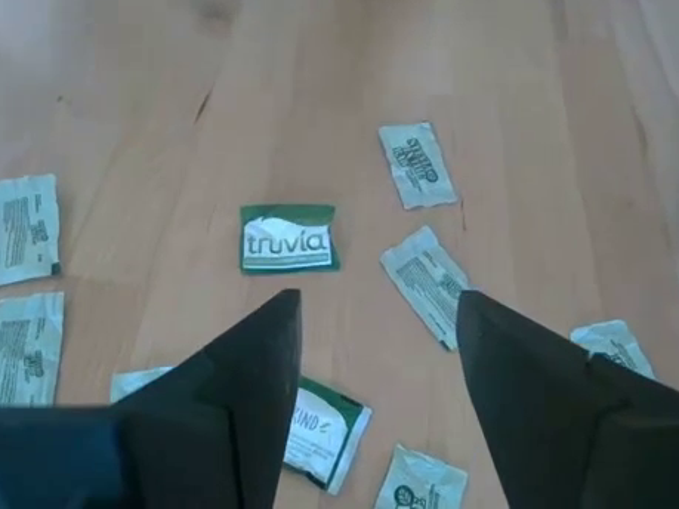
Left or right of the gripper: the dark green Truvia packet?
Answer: left
